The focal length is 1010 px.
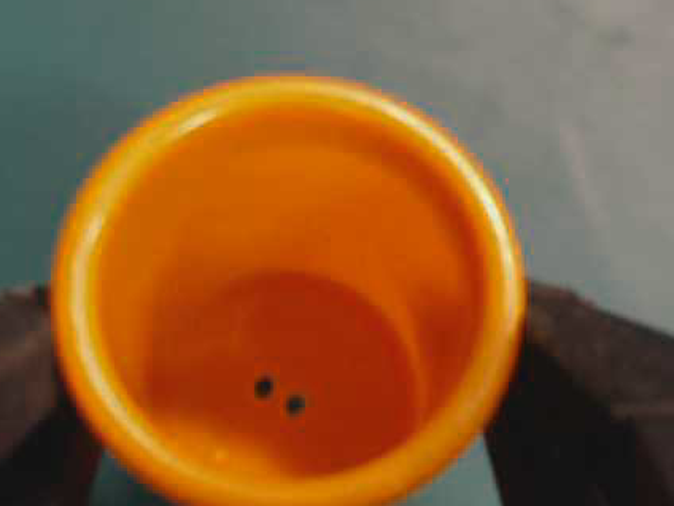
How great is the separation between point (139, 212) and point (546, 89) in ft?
0.38

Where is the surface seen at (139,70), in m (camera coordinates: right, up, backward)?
(-0.042, 0.039, -0.214)

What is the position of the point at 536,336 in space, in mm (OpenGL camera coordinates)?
(23, -9, -116)

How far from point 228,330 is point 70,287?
1.86 inches

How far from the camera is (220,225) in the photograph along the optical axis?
0.15m

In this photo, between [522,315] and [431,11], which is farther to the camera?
[431,11]

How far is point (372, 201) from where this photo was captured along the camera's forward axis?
14.5 centimetres

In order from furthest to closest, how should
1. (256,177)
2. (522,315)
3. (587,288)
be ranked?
(587,288) → (256,177) → (522,315)

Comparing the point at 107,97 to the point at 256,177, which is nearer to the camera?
the point at 256,177

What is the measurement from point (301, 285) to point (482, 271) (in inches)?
1.68

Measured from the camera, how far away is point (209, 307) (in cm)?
16.0

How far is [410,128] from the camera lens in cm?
13.3

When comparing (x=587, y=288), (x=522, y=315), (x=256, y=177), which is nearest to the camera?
(x=522, y=315)

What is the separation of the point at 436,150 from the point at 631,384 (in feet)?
0.15

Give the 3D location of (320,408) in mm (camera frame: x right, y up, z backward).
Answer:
(-3, -25, -162)

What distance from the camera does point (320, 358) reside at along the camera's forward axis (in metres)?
0.16

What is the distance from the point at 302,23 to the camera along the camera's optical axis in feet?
0.73

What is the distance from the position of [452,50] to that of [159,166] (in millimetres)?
109

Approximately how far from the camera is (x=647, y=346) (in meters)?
0.11

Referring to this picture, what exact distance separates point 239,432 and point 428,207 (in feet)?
0.16

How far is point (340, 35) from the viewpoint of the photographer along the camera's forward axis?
0.22 m

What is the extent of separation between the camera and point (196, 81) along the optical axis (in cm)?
21.4

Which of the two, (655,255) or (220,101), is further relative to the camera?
(655,255)
